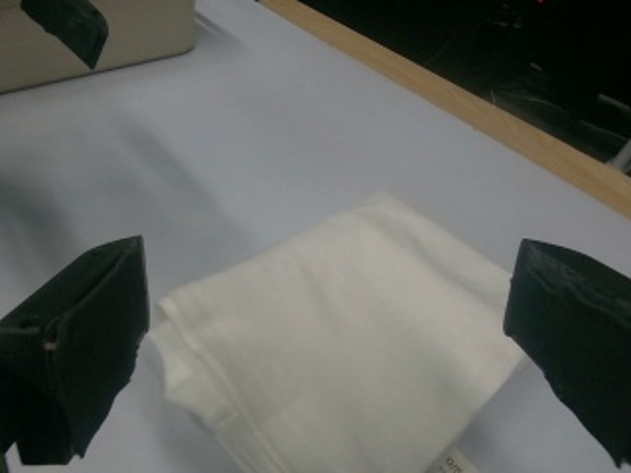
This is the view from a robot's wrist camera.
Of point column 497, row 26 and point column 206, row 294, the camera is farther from point column 497, row 26.
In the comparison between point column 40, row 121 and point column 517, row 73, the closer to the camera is point column 40, row 121.
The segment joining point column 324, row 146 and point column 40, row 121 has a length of 0.229 metres.
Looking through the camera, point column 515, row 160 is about 0.372 metres away.
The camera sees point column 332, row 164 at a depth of 0.335 metres.
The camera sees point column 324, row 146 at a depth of 0.350 metres.
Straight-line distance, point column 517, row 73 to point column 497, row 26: 0.283 metres.
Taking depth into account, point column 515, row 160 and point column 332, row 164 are 0.159 metres apart.
